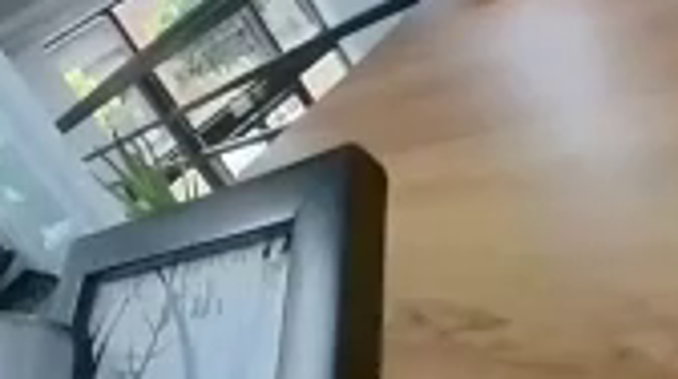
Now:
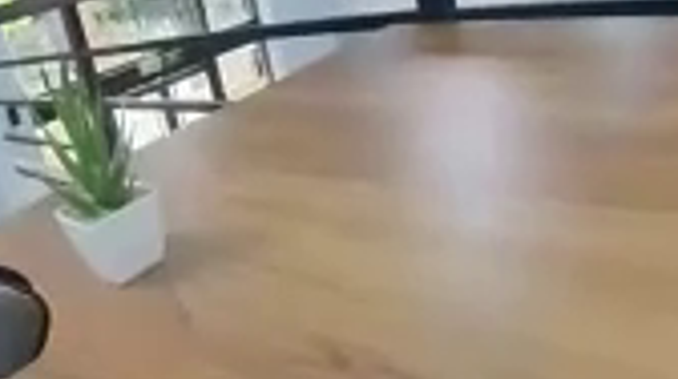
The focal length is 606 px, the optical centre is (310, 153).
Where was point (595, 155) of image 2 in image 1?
[635, 47]
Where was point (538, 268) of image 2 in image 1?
[592, 175]
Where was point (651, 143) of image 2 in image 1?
out of view
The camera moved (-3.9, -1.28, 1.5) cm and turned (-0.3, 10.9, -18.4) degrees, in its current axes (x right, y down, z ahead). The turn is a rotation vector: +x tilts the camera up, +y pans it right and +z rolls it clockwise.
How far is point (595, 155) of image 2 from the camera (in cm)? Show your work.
Same point in image 1: (635, 47)
Lens distortion: too large to triangulate
Estimated depth ≈ 38.1 cm
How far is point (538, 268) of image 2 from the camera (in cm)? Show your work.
Same point in image 1: (592, 175)
Lens distortion: too large to triangulate
Estimated depth ≈ 28.3 cm
